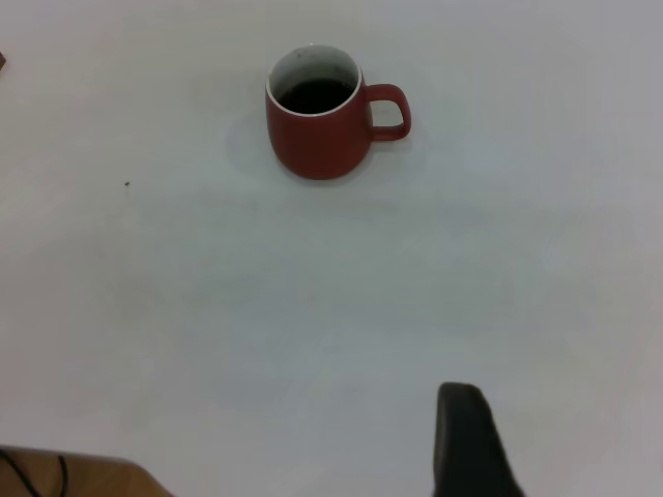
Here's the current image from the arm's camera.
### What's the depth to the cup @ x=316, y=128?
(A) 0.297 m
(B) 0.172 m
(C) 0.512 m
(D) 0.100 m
(C)

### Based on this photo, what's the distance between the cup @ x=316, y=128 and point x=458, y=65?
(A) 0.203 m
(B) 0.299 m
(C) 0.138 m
(A)

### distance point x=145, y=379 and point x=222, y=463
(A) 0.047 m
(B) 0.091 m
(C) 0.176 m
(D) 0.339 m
(B)

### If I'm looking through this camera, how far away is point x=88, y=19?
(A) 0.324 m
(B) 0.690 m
(B)

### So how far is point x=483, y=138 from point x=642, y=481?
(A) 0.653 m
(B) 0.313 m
(B)

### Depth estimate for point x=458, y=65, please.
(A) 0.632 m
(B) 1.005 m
(A)

